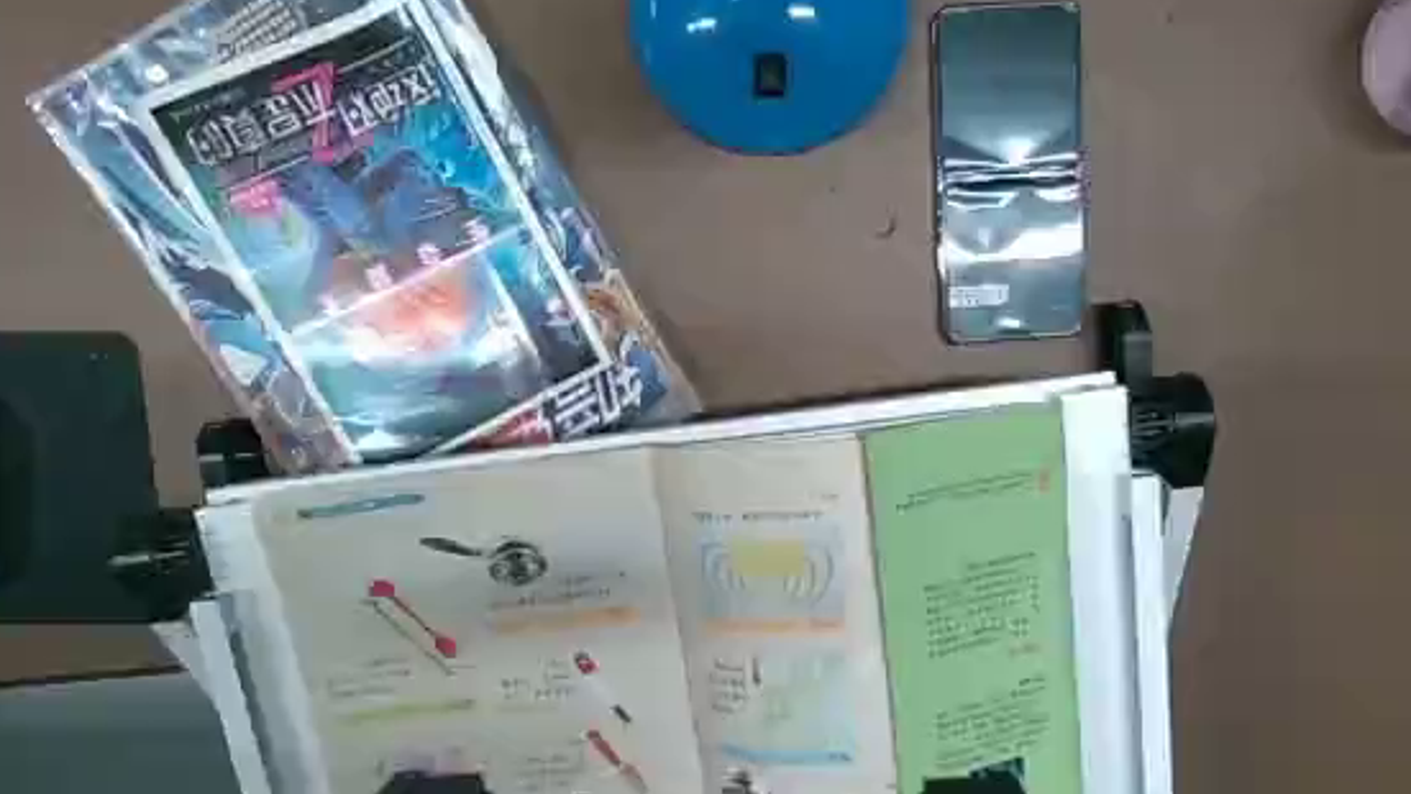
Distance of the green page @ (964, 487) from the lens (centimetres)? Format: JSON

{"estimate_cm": 39.4}

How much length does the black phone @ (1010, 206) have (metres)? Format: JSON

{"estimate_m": 0.166}

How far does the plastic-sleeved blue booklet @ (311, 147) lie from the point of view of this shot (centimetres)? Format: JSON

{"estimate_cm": 47.7}

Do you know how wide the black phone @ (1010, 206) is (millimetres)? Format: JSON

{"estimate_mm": 75}

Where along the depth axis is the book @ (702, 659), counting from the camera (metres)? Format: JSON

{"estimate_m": 0.419}

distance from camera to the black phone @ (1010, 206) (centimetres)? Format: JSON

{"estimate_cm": 51.1}

